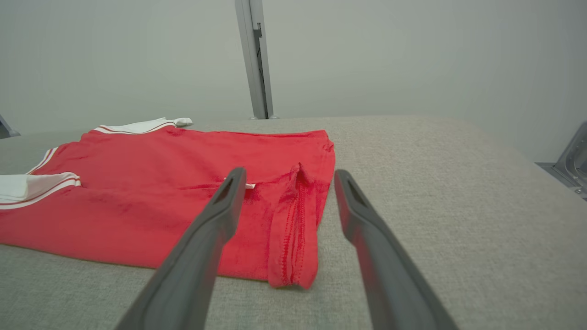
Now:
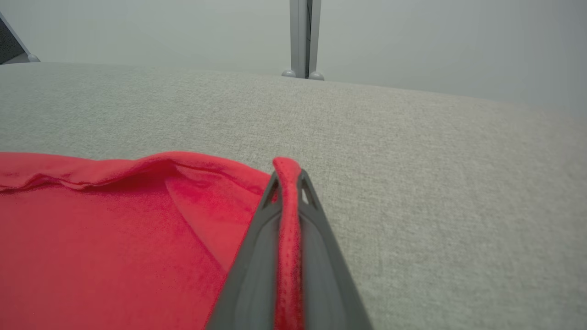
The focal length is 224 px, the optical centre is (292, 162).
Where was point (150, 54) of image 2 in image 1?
[132, 118]
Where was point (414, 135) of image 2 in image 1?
[330, 139]
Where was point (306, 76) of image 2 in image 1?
[266, 118]
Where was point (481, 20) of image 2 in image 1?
[380, 65]
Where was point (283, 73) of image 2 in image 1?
[249, 118]
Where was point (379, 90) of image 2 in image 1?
[311, 119]
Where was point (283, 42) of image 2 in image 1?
[245, 97]
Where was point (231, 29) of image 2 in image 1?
[202, 91]
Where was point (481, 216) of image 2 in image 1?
[362, 168]
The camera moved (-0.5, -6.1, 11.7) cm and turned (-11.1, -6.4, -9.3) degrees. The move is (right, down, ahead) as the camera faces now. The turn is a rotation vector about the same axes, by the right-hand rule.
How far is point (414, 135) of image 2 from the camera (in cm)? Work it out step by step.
Match in image 1: (330, 139)
Lens distortion: small
With the camera's turn undone = (330, 139) rotated by (11.1, 6.4, 9.3) degrees = (365, 102)
Parallax in x = 365 - 414 = -49 px
Pixels from centre = 365 - 292 = 73 px
Depth = (focal length × move right - pixels from centre × move ahead) / parallax = (224 × (-0.5) - 73 × 11.7) / (-49) = (-112 - 854.1) / (-49) = -966.1 / (-49) = 19.7 cm
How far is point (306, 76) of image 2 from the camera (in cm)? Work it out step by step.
Match in image 1: (266, 118)
Lens distortion: small
With the camera's turn undone = (266, 118) rotated by (11.1, 6.4, 9.3) degrees = (302, 69)
Parallax in y = 69 - 76 = -7 px, too small to triangulate
Depth ≈ 57.9 cm
